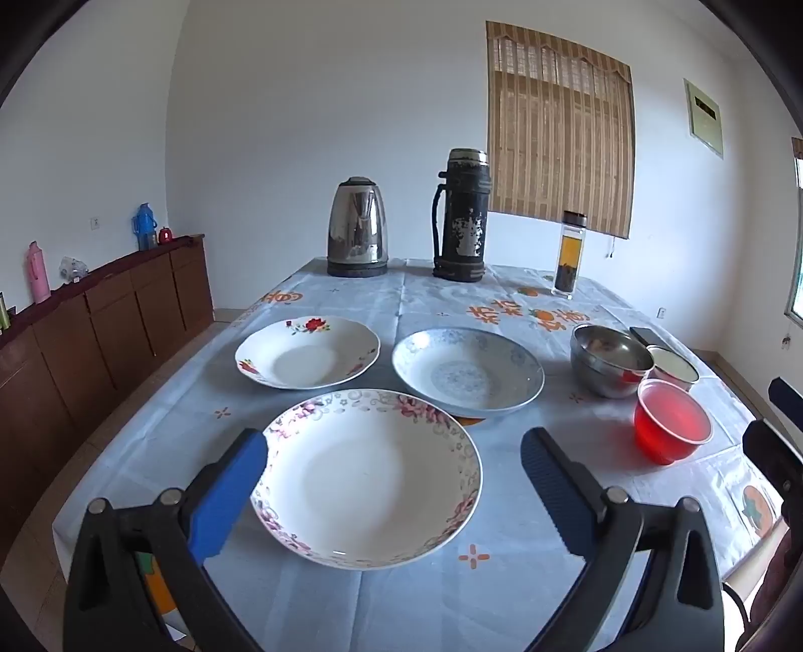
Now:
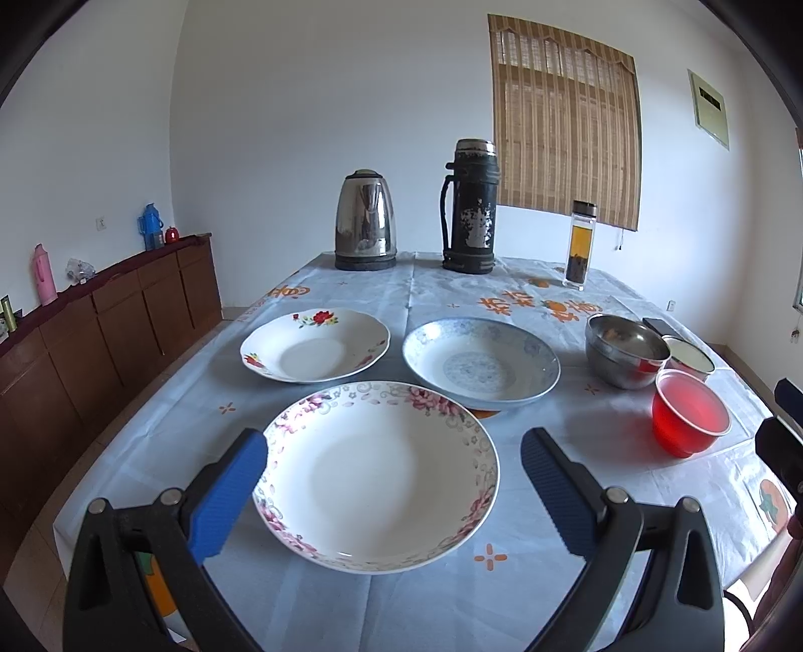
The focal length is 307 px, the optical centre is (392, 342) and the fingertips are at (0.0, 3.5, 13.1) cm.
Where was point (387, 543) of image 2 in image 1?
[377, 542]
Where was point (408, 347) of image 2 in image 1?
[398, 355]
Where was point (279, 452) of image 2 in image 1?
[274, 456]
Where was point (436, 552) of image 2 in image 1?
[422, 551]
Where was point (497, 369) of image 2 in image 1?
[483, 378]
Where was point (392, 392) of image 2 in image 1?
[382, 400]
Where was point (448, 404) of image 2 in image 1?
[435, 412]
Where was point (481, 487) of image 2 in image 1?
[465, 491]
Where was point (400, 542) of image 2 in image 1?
[389, 542]
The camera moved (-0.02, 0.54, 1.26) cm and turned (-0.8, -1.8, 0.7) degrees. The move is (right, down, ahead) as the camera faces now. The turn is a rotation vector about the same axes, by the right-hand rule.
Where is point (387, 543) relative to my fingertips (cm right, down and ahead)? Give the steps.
In image 1: (377, 542)
Lens distortion: too large to triangulate
Estimated depth ≈ 16.4 cm
Right of the camera ≈ -0.3 cm
Down from the camera ≈ 12.6 cm
From the fingertips = (right, down, depth) − fingertips = (-0.3, 12.6, 16.4) − (0.0, 3.5, 13.1) = (-0.3, 9.1, 3.3) cm
Between the fingers? no
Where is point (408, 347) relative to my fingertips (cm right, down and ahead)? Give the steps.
In image 1: (398, 355)
Lens distortion: small
Corrected for the turn = (398, 355) rotated by (0.8, 1.8, -0.7) degrees = (408, 351)
Shift in y = 351 − 347 = 4 px, too small to triangulate
Estimated depth ≈ 33.9 cm
Right of the camera = (x − centre x) × depth / focal length = (408 − 392) × 33.9 / 307 = 1.8 cm
Down from the camera = (y − centre y) × depth / focal length = (347 − 342) × 33.9 / 307 = 0.6 cm
From the fingertips = (right, down, depth) − fingertips = (1.8, 0.6, 33.9) − (0.0, 3.5, 13.1) = (1.8, -2.9, 20.8) cm
Between the fingers? no
